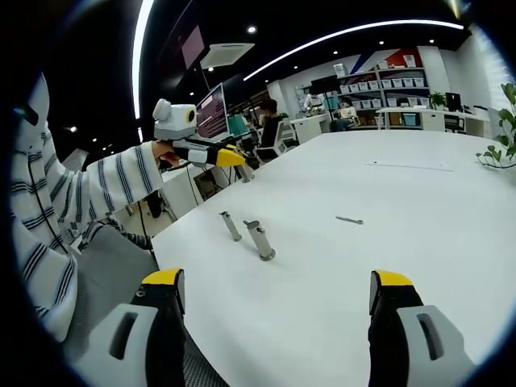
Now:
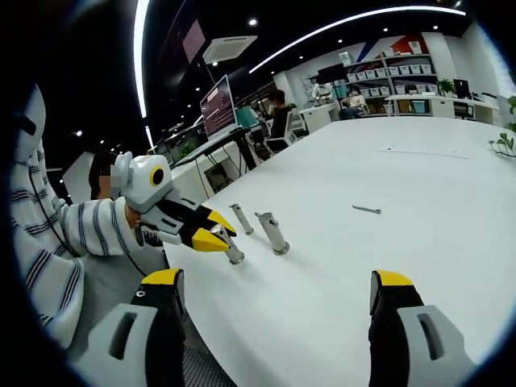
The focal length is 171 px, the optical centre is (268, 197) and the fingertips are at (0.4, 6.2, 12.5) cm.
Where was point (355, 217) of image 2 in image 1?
[339, 227]
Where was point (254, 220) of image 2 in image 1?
[242, 227]
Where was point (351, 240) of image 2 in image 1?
[334, 248]
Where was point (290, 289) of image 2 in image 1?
[276, 292]
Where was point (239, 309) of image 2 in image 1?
[229, 310]
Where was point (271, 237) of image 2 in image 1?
[258, 244]
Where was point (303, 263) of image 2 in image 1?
[289, 269]
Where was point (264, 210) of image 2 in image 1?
[252, 218]
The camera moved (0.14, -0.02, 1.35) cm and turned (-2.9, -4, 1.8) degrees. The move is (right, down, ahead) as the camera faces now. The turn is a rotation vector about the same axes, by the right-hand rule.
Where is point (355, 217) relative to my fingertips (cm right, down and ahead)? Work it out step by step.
In image 1: (339, 227)
Lens distortion: small
Without the rotation = (339, 227) rotated by (2.9, 4, -1.8) degrees = (354, 216)
Shift in x = 354 - 355 = -1 px, too small to triangulate
Estimated depth ≈ 24.3 cm
Right of the camera ≈ 13.5 cm
Down from the camera ≈ 3.2 cm
Offset = (right, down, depth) - fingertips = (13.5, 3.2, 24.3) - (0.4, 6.2, 12.5) = (13.1, -3.0, 11.8) cm
Would closing now pinch that exact spot? no
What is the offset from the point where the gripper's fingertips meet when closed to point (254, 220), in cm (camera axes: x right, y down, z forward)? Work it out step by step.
In image 1: (242, 227)
Lens distortion: small
Without the rotation = (242, 227) rotated by (2.9, 4, -1.8) degrees = (255, 219)
Shift in x = 255 - 254 = 1 px, too small to triangulate
Estimated depth ≈ 35.1 cm
Right of the camera = (x - centre x) * depth / focal length = (254 - 268) * 35.1 / 171 = -2.9 cm
Down from the camera = (y - centre y) * depth / focal length = (220 - 197) * 35.1 / 171 = 4.7 cm
Offset = (right, down, depth) - fingertips = (-2.9, 4.7, 35.1) - (0.4, 6.2, 12.5) = (-3.3, -1.5, 22.6) cm
Would closing now pinch that exact spot? no
